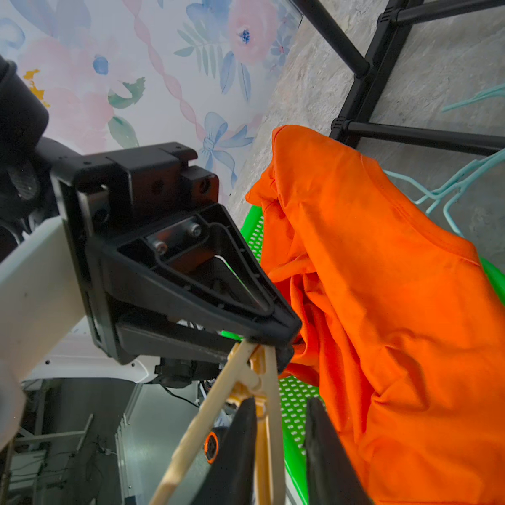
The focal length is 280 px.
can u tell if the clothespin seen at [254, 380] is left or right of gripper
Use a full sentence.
Aligning the TCP with the clothespin seen at [254, 380] requires a shift to the left.
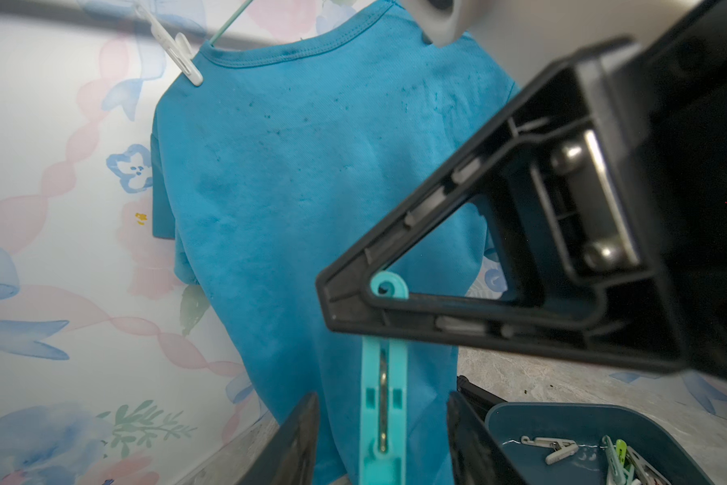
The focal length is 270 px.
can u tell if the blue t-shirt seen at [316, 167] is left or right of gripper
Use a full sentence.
Aligning the TCP with the blue t-shirt seen at [316, 167] requires a shift to the left.
